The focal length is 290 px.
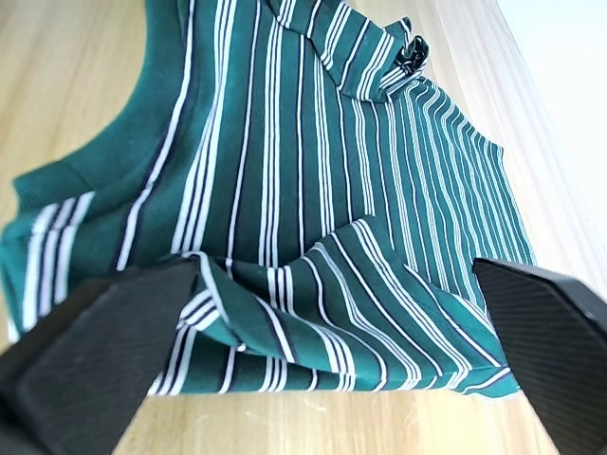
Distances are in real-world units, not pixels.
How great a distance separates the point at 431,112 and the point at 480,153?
0.104 meters

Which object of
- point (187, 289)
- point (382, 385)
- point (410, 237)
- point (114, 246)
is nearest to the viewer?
point (187, 289)

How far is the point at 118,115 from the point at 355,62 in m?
0.195

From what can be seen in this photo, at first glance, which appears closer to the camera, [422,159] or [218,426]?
[218,426]

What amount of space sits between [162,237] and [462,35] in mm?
624

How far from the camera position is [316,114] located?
0.225m

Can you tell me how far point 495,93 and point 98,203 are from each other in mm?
628

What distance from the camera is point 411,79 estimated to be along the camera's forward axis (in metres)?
0.303

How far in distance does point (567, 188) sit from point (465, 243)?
19.64 inches

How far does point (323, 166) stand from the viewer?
20.9cm

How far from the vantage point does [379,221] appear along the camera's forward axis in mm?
226

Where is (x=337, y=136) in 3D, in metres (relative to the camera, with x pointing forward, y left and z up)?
(0.232, -0.021, 0.086)

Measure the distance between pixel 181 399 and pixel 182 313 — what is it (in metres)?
0.040

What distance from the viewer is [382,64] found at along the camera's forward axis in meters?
0.258

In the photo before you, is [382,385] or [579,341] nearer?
[579,341]

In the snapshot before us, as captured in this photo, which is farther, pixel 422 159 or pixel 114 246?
pixel 422 159

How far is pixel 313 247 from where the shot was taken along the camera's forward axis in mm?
173

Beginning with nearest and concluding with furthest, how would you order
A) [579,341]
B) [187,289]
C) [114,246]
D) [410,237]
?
[579,341] < [187,289] < [114,246] < [410,237]

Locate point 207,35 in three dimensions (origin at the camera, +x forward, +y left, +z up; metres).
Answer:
(0.173, 0.063, 0.125)

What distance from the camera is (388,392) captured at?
0.566 ft

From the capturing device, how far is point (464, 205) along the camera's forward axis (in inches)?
12.58

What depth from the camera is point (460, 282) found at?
258 mm

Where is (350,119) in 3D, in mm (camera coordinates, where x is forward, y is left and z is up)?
(253, -34, 109)
